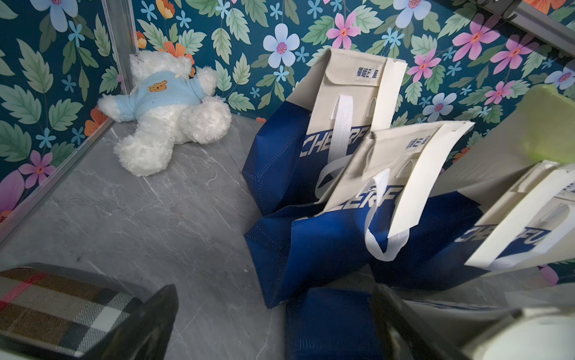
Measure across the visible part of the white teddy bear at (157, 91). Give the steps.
Actual span ~ 18.9 cm
Edge pixels: (142, 51), (177, 144)
Span in pixels = sqrt((177 - 142)**2 + (144 - 51)**2) = 99 px
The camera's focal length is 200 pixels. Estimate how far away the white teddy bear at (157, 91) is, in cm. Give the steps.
Depth = focal length * actual span / span in pixels = 200 * 18.9 / 99 = 38.2 cm
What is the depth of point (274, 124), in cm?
30.3
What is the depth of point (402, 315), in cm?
8.1
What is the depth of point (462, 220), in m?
0.236
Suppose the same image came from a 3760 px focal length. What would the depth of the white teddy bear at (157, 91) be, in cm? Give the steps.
Depth = focal length * actual span / span in pixels = 3760 * 18.9 / 99 = 717.8 cm
